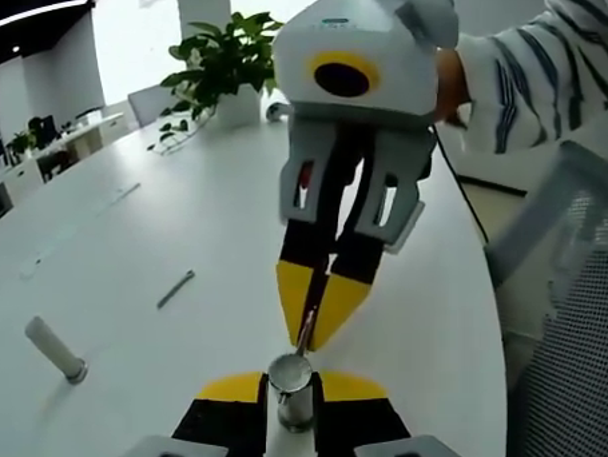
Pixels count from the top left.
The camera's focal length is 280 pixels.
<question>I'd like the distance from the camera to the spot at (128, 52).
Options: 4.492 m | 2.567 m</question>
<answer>2.567 m</answer>
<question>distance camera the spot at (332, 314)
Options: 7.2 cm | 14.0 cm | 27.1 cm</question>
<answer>14.0 cm</answer>
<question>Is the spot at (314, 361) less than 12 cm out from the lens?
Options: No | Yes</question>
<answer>No</answer>
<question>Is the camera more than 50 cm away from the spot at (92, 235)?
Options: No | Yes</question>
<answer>No</answer>
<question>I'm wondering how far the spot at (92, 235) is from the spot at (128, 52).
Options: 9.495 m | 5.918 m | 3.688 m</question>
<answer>3.688 m</answer>
